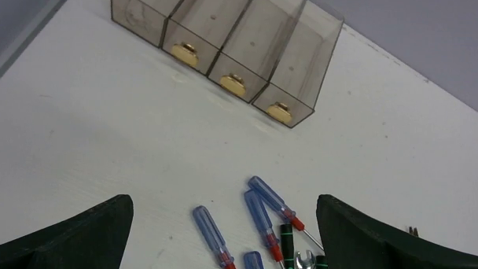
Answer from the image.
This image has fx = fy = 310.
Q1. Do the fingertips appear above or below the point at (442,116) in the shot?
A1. Below.

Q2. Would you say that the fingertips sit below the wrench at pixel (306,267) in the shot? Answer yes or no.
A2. No.

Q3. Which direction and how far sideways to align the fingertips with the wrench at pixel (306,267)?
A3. Right 10.6 centimetres.

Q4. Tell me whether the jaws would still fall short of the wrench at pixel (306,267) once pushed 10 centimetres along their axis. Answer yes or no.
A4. No.

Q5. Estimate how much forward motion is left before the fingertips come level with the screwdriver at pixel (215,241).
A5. 9.1 centimetres.

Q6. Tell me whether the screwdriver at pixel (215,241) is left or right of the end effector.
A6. Left.

